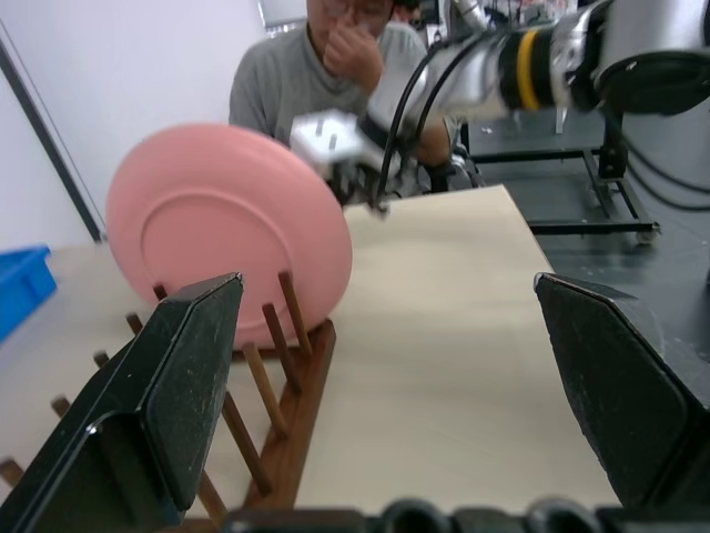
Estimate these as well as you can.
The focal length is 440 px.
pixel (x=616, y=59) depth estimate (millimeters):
278
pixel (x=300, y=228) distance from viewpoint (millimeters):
333
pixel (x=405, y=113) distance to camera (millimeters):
364
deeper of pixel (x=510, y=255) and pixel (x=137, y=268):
pixel (x=510, y=255)
